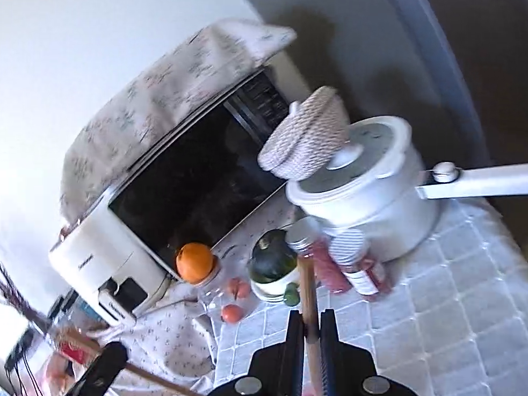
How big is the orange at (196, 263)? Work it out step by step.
Actual size: about 7.8 cm
Endpoints: (180, 247), (208, 275)
Apparent size = sqrt((208 - 180)^2 + (275 - 247)^2) = 40 px
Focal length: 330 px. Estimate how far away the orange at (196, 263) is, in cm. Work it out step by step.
Depth = focal length * actual size / apparent size = 330 * 7.8 / 40 = 64.3 cm
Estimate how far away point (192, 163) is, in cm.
65.0
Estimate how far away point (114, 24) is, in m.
0.691
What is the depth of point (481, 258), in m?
0.469
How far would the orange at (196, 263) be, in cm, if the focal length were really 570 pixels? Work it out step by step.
Depth = focal length * actual size / apparent size = 570 * 7.8 / 40 = 111.2 cm
